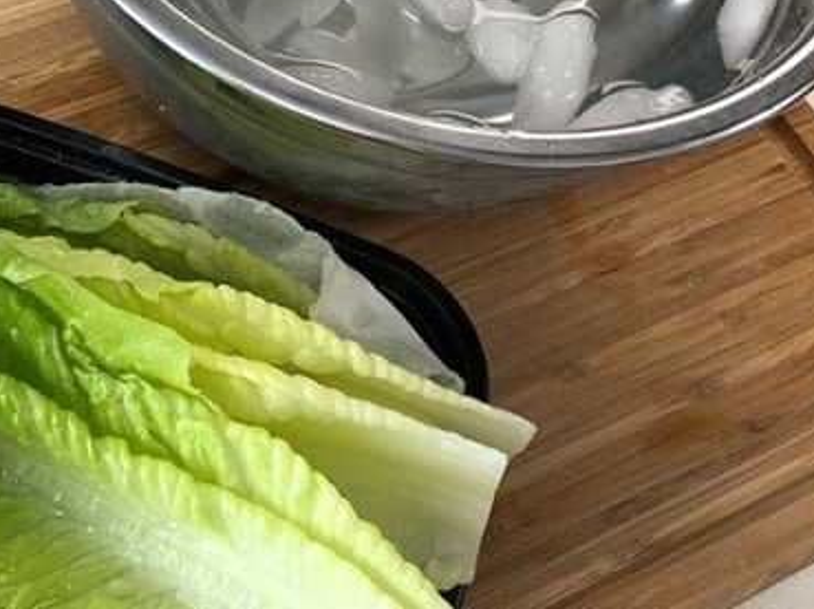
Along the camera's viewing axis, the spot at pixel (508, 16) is 688 millimetres out.
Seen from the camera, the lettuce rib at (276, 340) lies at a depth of 582 millimetres.
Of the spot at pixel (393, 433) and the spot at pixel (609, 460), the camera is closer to the spot at pixel (393, 433).
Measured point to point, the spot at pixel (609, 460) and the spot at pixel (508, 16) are 134 millimetres apart.
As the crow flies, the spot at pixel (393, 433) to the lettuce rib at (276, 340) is 37 millimetres.
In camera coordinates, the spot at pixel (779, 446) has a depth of 679 millimetres.
